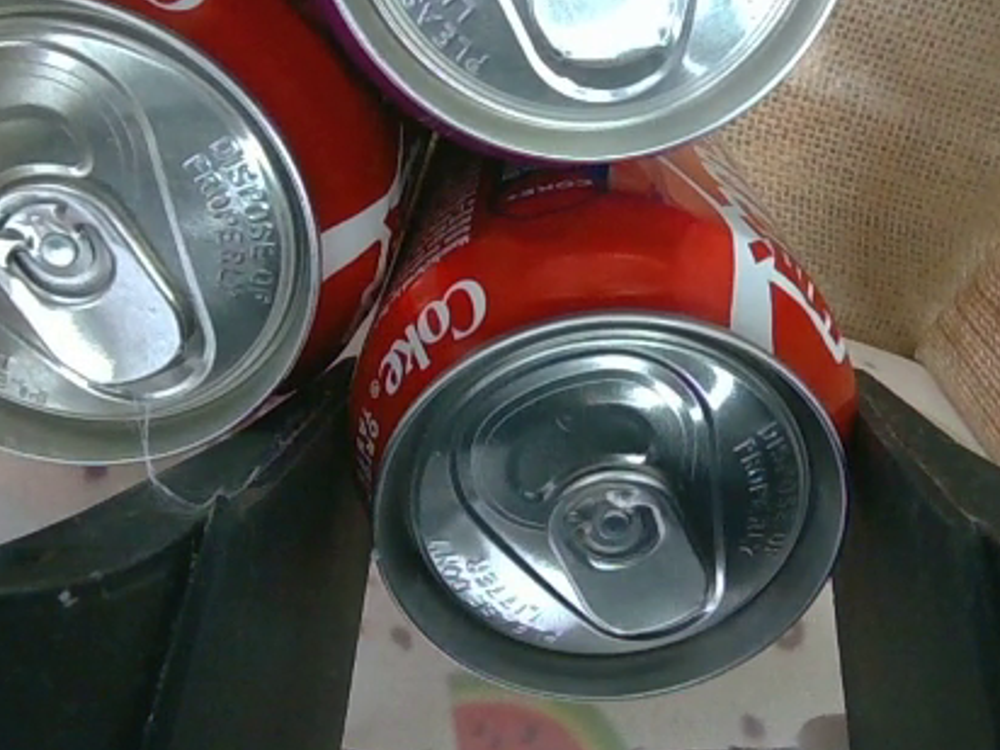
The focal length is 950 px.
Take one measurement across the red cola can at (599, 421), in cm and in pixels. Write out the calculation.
Real size ≈ 5.8 cm
Opposite edges: (355, 426), (853, 417)
Size in pixels = √((853 − 355)² + (426 − 417)²) = 498 px
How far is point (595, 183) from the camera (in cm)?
11.2
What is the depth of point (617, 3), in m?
0.098
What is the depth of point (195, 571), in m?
0.076
